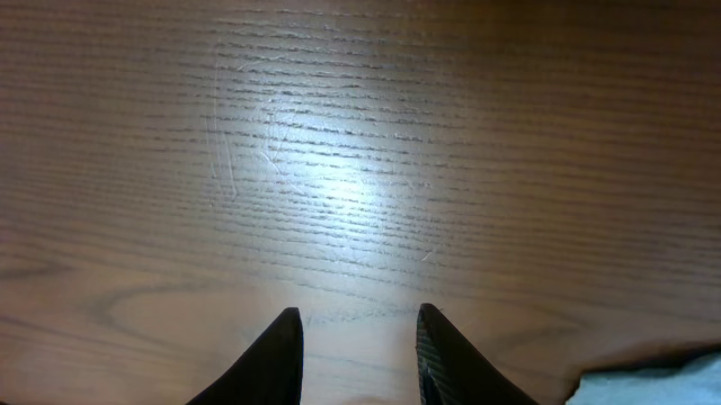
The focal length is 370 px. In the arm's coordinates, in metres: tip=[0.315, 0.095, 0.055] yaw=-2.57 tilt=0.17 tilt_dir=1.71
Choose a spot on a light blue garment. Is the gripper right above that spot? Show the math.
Light blue garment: at (687, 386)
Going straight down, the gripper lands at: (369, 193)
Offset right in the picture ~ 0.175 m
Offset up in the picture ~ -0.112 m
Picture right, in the arm's axes = (cos(yaw), sin(yaw)) = (cos(-2.57), sin(-2.57)) = (-0.841, -0.541)
Picture up, in the arm's axes = (-sin(yaw), cos(yaw)) = (0.541, -0.841)
Move = offset right * picture right + offset up * picture up = 0.175 * (-0.841, -0.541) + (-0.112) * (0.541, -0.841) = (-0.208, 0.000) m
Target = tip + move = (0.315, 0.095) + (-0.208, 0.000) = (0.107, 0.095) m
Length of the move = sqrt((-0.208)**2 + 0.000**2) = 0.208 m
Lined up (within 0.02 m)? 0.208 >= 0.02, so no
